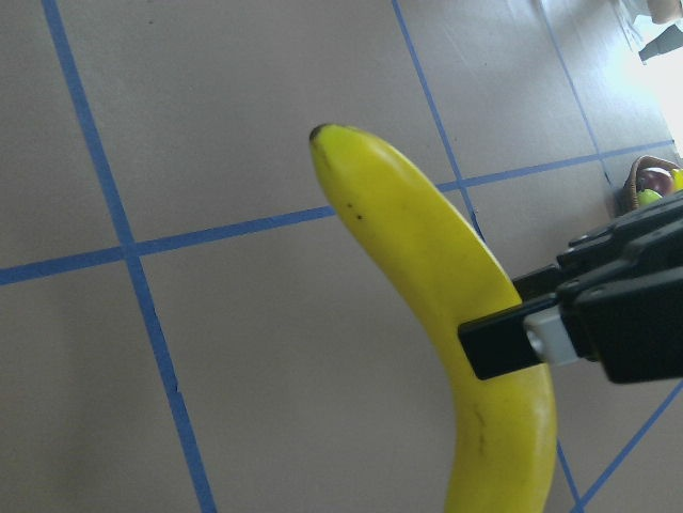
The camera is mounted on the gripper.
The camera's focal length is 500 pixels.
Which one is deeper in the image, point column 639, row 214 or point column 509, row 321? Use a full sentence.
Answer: Of point column 509, row 321 and point column 639, row 214, the camera is farther from point column 639, row 214.
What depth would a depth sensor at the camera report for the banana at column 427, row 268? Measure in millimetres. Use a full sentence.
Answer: Relative to the camera, the banana at column 427, row 268 sits at a depth of 183 mm.
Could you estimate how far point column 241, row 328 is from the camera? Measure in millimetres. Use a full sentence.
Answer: Along the camera's viewing axis, point column 241, row 328 is 386 mm out.
